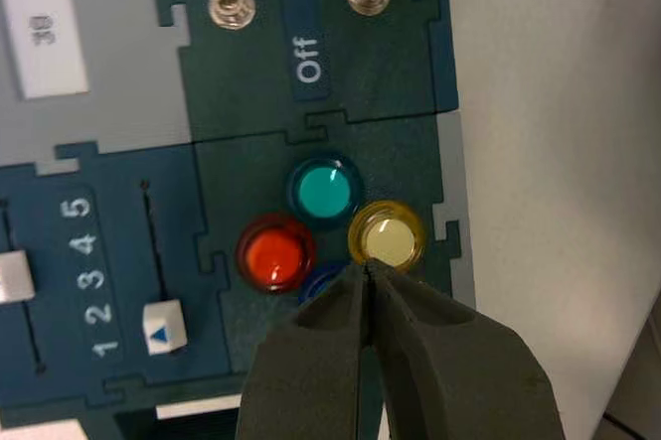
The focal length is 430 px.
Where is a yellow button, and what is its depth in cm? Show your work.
Position in the image: (387, 236)
Edges: (349, 227), (425, 240)
Span in pixels = √((425 − 349)² + (240 − 227)²) = 77 px
Real span ≈ 3.2 cm
Depth = focal length × real span ÷ span in pixels = 430 × 3.2 ÷ 77 = 17.9 cm
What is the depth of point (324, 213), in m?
0.173
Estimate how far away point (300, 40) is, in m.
0.171
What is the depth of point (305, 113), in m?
0.174
